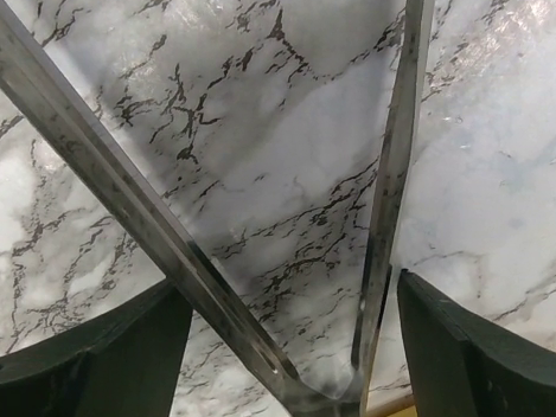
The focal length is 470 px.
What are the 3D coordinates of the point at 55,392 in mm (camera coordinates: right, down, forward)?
(-35, 29, 73)

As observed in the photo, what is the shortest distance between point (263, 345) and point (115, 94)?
0.093 metres

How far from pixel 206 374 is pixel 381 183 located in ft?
0.320

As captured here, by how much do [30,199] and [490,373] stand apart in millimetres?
131

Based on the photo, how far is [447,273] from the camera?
0.150 meters

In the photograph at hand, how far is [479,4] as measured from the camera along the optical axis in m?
0.114

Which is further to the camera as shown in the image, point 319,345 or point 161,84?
point 319,345

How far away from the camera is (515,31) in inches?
4.57

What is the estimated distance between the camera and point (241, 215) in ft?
0.466

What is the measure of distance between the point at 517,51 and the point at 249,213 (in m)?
0.087

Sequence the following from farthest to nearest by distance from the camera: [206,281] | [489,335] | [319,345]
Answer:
1. [319,345]
2. [206,281]
3. [489,335]

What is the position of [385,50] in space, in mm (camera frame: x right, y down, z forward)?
(28, -41, 119)

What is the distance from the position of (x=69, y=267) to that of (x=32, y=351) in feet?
0.221

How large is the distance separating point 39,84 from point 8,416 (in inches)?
3.30

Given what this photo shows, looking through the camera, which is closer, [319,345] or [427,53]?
[427,53]

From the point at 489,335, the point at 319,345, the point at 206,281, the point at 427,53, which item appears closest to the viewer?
the point at 489,335

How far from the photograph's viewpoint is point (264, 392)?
177 millimetres

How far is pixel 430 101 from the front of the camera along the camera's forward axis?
0.125 meters

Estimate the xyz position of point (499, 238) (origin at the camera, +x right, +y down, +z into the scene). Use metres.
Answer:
(0.071, 0.010, 0.144)

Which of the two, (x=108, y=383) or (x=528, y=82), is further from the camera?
(x=528, y=82)

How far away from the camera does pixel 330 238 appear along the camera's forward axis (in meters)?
0.146

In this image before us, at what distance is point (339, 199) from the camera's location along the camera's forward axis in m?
0.139

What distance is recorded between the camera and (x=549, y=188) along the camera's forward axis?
13.6cm
